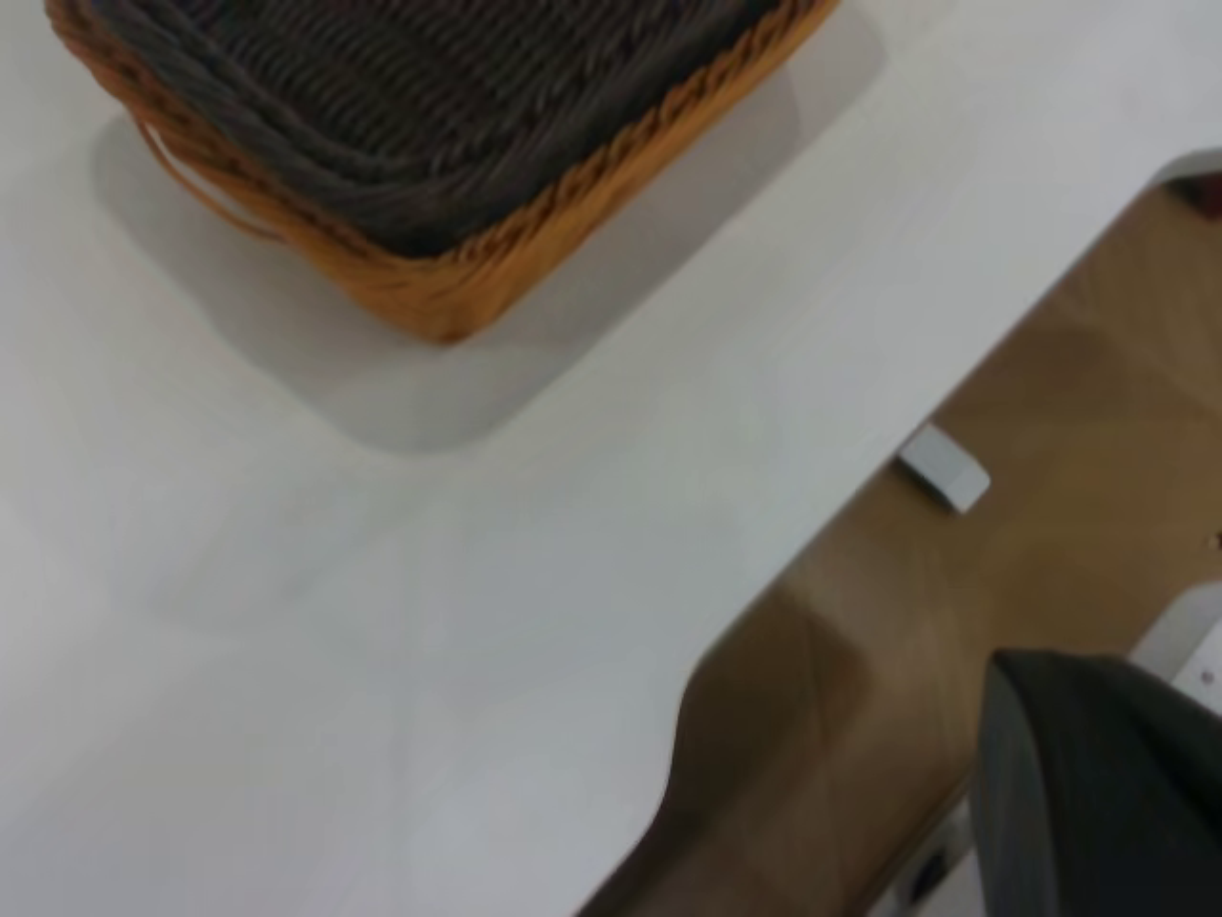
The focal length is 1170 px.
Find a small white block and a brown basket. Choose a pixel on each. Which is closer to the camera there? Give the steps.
Small white block: pixel (942, 470), depth ≈ 150.3 cm
Brown basket: pixel (478, 287), depth ≈ 38.7 cm
Depths: 38.7 < 150.3
Answer: brown basket
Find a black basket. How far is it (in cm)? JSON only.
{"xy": [442, 96], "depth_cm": 48.7}
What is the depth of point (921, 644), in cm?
142.7
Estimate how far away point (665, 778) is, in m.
0.425
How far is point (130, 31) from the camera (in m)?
0.354
